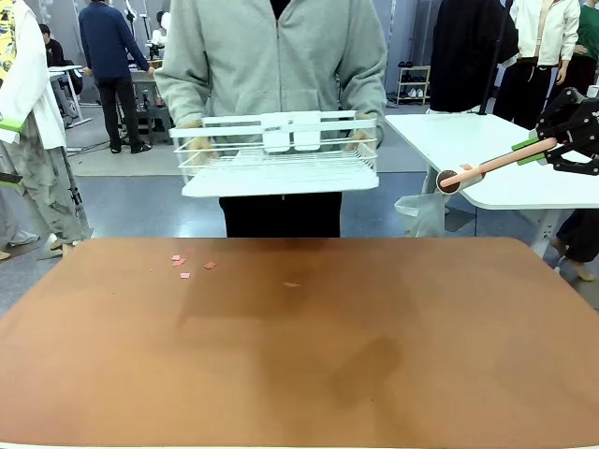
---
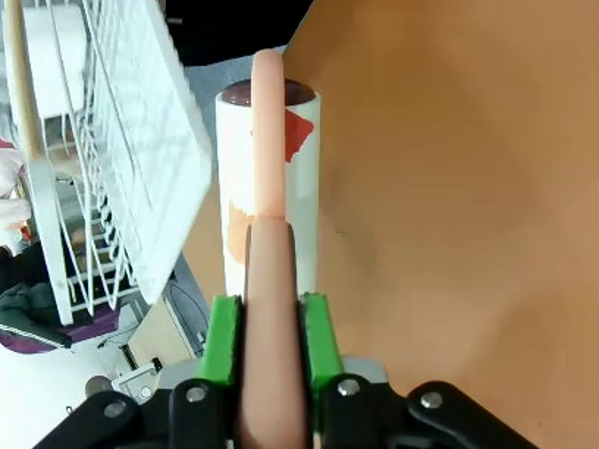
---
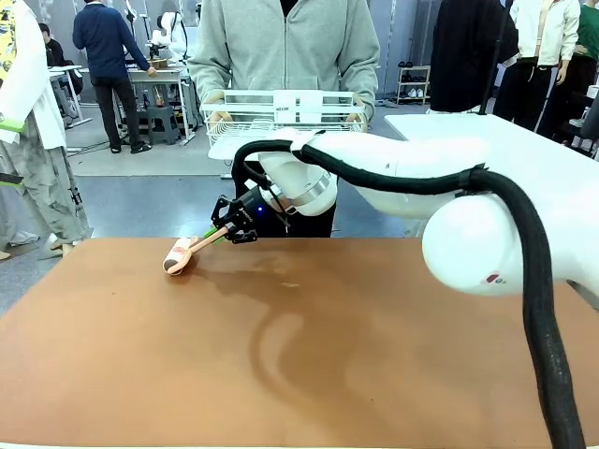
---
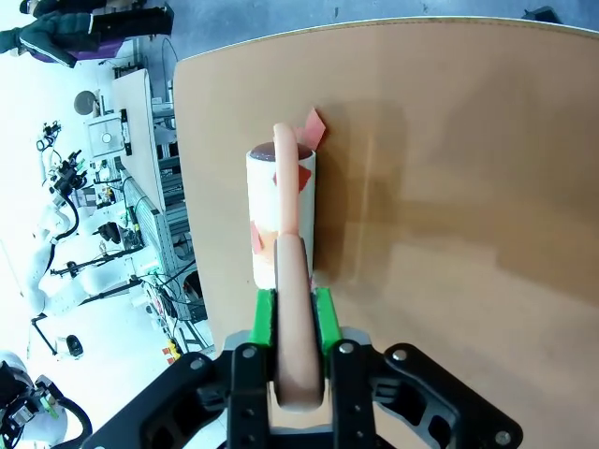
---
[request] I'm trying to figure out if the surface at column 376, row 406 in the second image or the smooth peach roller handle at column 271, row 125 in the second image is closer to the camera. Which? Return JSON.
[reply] {"estimate": "surface at column 376, row 406 in the second image"}
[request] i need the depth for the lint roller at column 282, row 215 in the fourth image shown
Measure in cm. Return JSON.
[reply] {"estimate_cm": 18.6}
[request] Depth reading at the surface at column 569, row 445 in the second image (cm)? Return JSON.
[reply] {"estimate_cm": 46.7}
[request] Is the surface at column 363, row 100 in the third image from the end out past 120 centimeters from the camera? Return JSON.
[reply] {"estimate": false}
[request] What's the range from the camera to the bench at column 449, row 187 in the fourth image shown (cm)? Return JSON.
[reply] {"estimate_cm": 15.2}
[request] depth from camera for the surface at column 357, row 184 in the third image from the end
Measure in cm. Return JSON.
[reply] {"estimate_cm": 61.8}
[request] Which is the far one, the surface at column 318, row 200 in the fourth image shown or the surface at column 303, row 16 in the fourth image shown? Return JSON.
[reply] {"estimate": "surface at column 303, row 16 in the fourth image shown"}
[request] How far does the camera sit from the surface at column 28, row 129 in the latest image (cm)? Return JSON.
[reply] {"estimate_cm": 316.2}
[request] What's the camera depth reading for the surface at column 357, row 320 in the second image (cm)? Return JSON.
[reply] {"estimate_cm": 71.0}
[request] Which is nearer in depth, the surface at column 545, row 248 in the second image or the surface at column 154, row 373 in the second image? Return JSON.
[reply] {"estimate": "surface at column 545, row 248 in the second image"}
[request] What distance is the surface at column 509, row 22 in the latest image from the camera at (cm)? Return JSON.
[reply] {"estimate_cm": 10.1}
